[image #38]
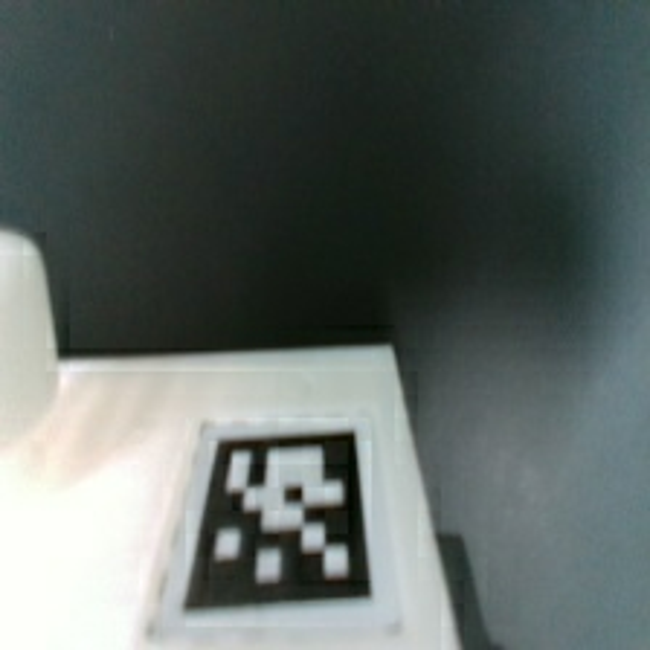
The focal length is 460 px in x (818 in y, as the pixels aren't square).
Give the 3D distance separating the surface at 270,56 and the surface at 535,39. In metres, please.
approximately 0.047 meters

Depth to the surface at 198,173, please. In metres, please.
approximately 0.085 meters

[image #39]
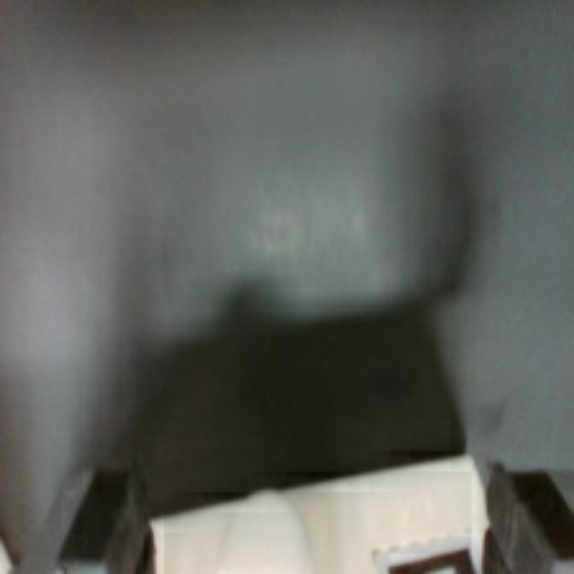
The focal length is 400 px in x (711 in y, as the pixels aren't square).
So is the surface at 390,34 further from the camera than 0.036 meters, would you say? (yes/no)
yes

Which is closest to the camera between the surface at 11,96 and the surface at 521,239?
the surface at 11,96

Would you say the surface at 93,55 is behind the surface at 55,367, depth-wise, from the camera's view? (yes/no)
no

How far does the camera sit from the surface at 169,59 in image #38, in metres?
approximately 0.081 meters

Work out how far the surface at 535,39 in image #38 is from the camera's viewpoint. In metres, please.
approximately 0.082 meters

